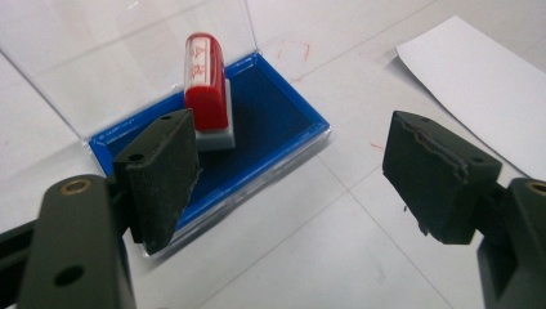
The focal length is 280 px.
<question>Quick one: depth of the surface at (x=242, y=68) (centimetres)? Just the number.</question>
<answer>20.8</answer>
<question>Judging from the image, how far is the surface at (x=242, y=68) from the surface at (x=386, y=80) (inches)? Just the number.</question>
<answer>4.6</answer>
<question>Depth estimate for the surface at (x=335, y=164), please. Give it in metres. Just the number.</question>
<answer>0.192</answer>
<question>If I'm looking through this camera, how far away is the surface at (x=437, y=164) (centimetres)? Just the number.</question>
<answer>8.3</answer>
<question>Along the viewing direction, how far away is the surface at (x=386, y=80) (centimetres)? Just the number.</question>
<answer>22.8</answer>
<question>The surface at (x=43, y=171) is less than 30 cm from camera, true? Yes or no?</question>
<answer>yes</answer>
